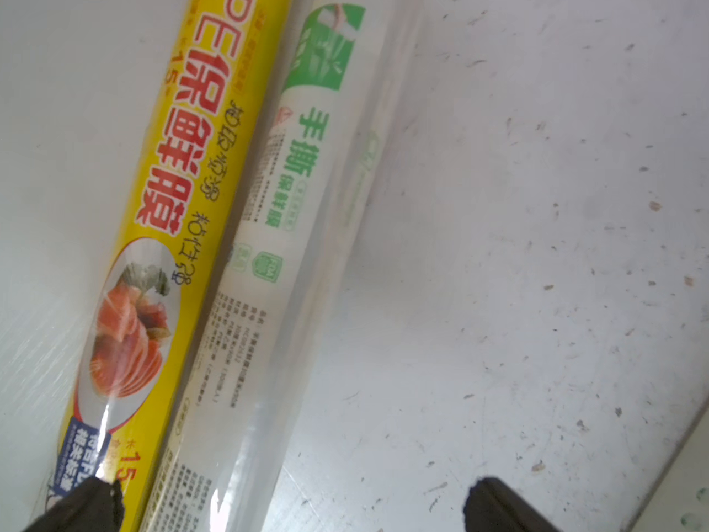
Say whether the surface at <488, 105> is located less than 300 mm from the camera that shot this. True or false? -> true
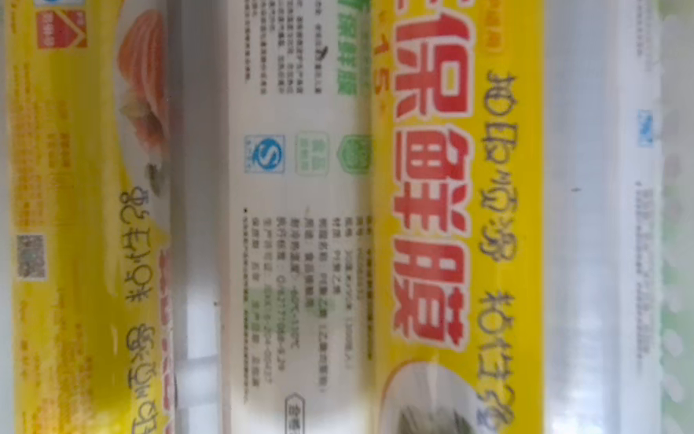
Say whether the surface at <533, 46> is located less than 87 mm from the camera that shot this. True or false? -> false
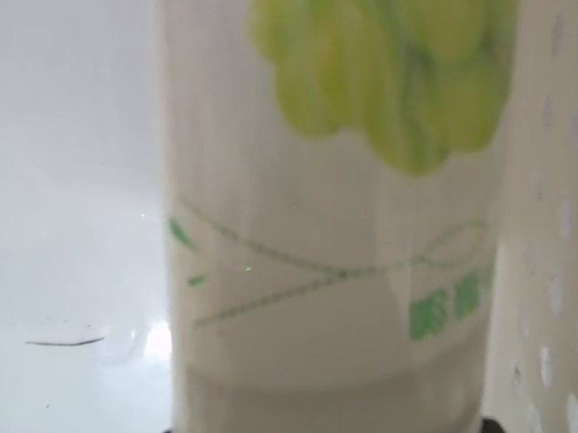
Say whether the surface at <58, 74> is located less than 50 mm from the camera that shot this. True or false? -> false
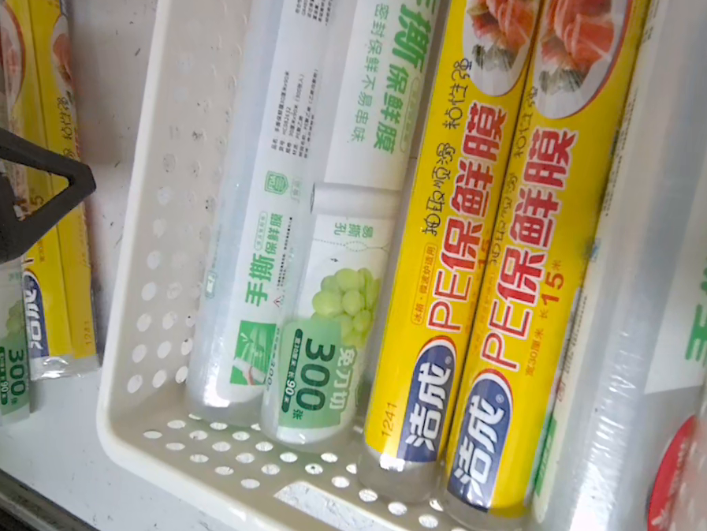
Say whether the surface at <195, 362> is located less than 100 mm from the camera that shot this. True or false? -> false
